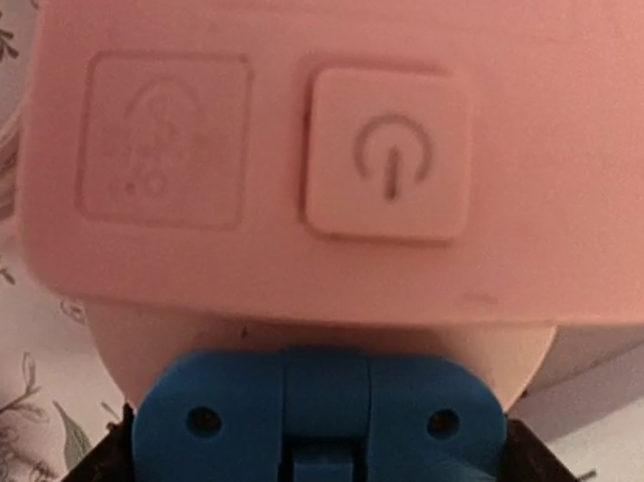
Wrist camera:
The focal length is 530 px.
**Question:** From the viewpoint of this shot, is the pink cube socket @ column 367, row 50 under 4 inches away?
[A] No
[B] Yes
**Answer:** [B] Yes

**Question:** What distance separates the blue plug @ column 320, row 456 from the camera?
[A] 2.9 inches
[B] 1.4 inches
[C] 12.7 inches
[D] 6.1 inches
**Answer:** [A] 2.9 inches

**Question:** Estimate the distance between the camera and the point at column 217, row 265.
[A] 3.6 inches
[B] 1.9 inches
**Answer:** [B] 1.9 inches

